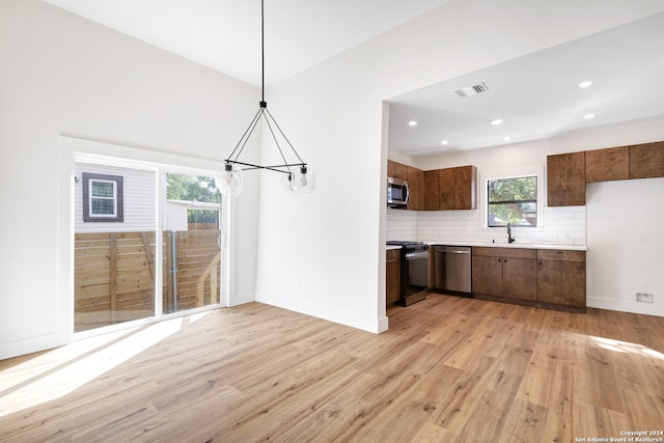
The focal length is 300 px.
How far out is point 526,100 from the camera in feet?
11.8

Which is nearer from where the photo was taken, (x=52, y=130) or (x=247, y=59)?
(x=52, y=130)

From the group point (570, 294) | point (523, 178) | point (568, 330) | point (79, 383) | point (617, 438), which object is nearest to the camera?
point (617, 438)

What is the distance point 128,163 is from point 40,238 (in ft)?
3.81

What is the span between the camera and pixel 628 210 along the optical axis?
14.6ft

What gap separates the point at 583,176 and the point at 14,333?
735cm

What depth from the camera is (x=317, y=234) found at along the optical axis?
4.09 m

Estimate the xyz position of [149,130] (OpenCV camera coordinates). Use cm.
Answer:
(-227, -114, 369)

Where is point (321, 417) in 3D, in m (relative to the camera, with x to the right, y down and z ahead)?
(-0.07, 1.30, 1.96)

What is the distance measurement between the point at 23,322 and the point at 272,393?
2641mm

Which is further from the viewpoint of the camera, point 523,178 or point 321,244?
point 523,178

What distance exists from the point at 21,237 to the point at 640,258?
25.2ft

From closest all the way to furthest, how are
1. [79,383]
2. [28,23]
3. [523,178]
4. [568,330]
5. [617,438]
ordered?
[617,438], [79,383], [28,23], [568,330], [523,178]

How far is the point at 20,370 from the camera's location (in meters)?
2.56

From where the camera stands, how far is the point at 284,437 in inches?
70.0

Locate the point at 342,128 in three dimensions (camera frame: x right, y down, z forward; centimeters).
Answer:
(14, -121, 384)

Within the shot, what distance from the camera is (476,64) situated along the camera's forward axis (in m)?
2.80

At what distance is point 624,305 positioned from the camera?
4426 millimetres

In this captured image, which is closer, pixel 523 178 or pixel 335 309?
pixel 335 309

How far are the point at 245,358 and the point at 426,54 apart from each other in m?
3.56

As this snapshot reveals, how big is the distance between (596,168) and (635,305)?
6.84ft

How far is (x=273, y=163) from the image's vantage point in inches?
187

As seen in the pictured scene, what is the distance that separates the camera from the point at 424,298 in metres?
5.16
